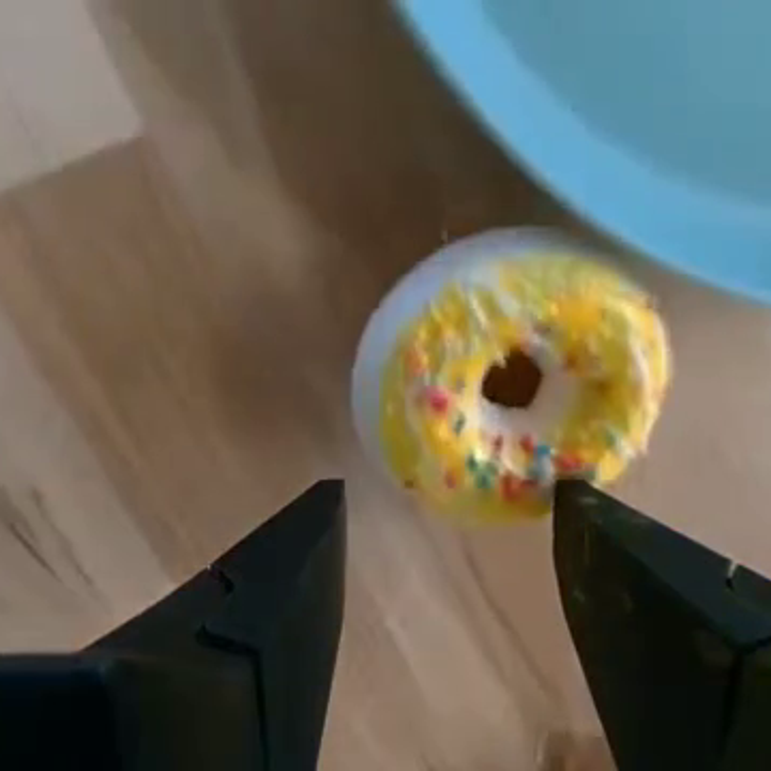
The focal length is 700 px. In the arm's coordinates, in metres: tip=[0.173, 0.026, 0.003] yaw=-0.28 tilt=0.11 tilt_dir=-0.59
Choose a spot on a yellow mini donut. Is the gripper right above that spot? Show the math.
Yellow mini donut: at (515, 390)
Where the gripper would land: (457, 506)
Error right in the picture ≈ 0.009 m
Error up in the picture ≈ 0.016 m
Picture right, in the arm's axes = (cos(yaw), sin(yaw)) = (cos(-0.28), sin(-0.28)) = (0.961, -0.276)
Picture up, in the arm's axes = (-sin(yaw), cos(yaw)) = (0.276, 0.961)
Move = error right * picture right + error up * picture up = 0.009 * (0.961, -0.276) + 0.016 * (0.276, 0.961) = (0.013, 0.013) m
Goal = tip + move = (0.173, 0.026) + (0.013, 0.013) = (0.186, 0.039) m
Distance to move = sqrt(0.013^2 + 0.013^2) = 0.018 m
Lined up (within 0.02 m)? 0.018 < 0.02, so yes
